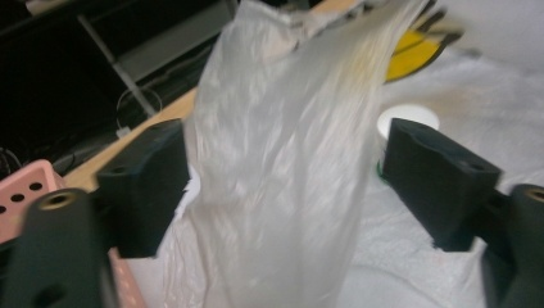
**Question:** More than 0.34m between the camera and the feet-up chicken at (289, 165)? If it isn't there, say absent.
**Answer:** absent

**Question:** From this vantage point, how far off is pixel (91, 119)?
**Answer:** roughly 1.549m

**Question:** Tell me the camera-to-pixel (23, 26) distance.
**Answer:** roughly 0.735m

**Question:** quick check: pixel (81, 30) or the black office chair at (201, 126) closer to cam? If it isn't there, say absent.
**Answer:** absent

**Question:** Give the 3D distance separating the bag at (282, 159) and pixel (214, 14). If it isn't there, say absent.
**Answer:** roughly 1.632m

